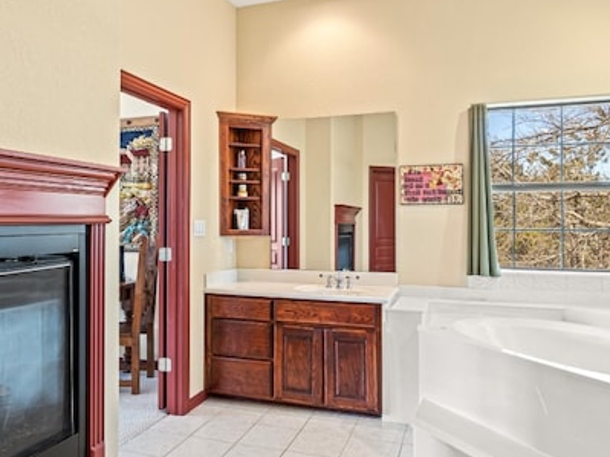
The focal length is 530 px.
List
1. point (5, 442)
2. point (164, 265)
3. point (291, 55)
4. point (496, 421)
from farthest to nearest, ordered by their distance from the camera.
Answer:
point (291, 55) > point (164, 265) > point (496, 421) > point (5, 442)

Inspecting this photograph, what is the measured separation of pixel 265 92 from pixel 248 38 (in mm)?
471

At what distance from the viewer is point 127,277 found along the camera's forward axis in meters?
5.31

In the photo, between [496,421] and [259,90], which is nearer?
[496,421]

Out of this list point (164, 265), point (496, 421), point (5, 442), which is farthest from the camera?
point (164, 265)

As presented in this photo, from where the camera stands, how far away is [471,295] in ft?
12.3

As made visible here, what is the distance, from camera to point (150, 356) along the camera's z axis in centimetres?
407

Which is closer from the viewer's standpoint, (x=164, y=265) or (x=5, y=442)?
(x=5, y=442)

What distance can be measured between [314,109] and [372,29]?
0.72 metres

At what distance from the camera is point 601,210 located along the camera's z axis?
3729 millimetres

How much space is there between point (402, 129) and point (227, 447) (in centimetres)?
248

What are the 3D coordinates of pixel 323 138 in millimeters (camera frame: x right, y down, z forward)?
(136, -710, 4192)

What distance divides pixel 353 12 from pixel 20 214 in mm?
3157

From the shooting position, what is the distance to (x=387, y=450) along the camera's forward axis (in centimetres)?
302

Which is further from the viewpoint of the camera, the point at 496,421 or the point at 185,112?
the point at 185,112

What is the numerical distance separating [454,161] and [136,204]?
311 cm

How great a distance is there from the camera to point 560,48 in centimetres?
365

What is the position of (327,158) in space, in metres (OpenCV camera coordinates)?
(0.17, -0.55, 4.19)

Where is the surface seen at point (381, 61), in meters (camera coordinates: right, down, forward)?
(0.56, -1.24, 4.00)

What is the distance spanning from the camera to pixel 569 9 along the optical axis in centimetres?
363

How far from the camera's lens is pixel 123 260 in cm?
536

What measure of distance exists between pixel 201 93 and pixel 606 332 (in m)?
2.97

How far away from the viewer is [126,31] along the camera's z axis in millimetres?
2906
